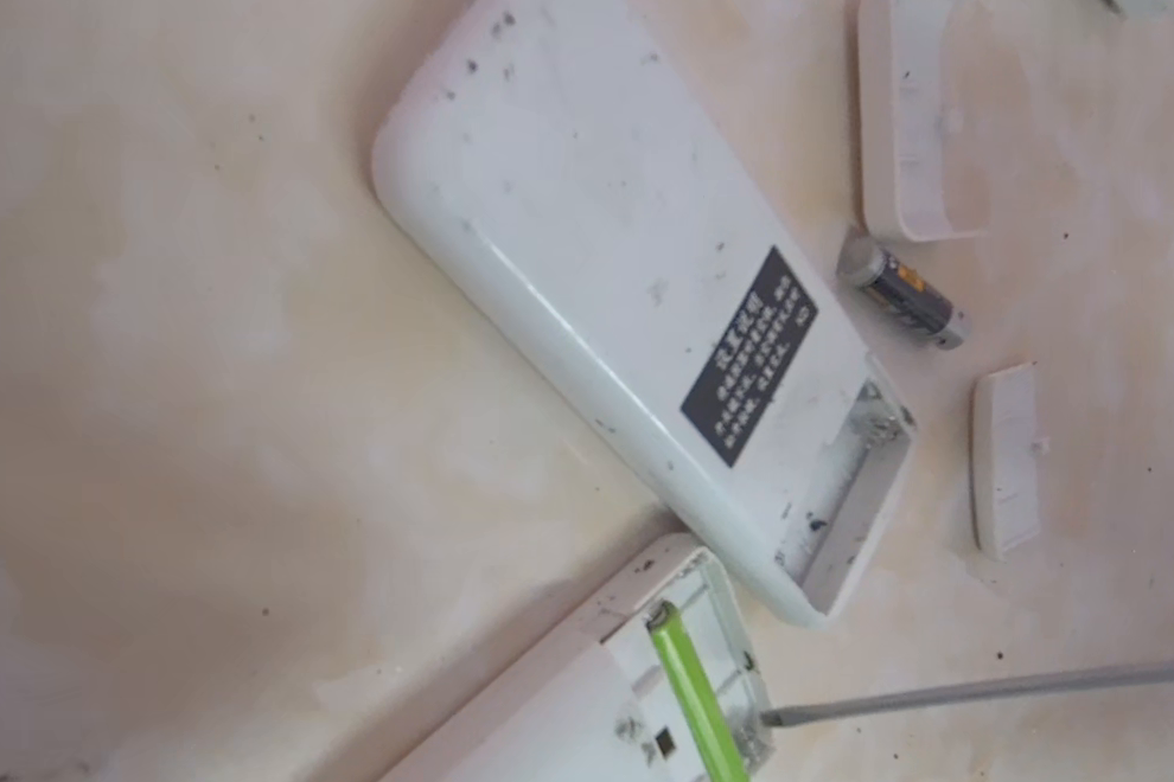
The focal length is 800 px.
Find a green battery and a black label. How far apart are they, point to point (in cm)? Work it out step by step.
Green battery: at (675, 652), depth: about 15.0 cm
Black label: at (739, 380), depth: about 14.8 cm
Gap in the image plane: about 4.9 cm
Depth gap = 15.0 - 14.8 = 0.2 cm
Distance = sqrt(gap in the image plane^2 + depth gap^2) = sqrt(4.9^2 + 0.2^2) = 4.9 cm
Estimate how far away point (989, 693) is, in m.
0.232
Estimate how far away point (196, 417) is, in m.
0.118
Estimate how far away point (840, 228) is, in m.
0.187
